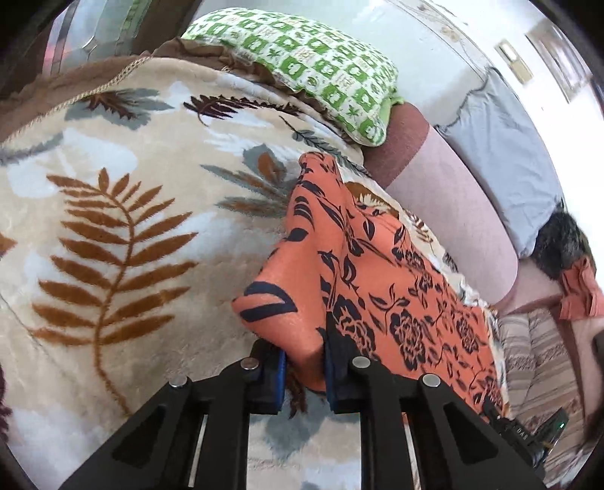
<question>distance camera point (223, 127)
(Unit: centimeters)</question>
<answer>25.3 centimetres</answer>
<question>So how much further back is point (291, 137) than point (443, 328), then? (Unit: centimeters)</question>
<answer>5.1 centimetres</answer>
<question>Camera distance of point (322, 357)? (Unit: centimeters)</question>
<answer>9.4 centimetres</answer>
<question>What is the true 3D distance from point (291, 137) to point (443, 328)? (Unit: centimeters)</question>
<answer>37.0 centimetres</answer>
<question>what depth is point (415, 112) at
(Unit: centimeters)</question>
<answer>49.8 centimetres</answer>
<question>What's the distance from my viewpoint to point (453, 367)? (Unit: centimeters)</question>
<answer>25.3 centimetres</answer>
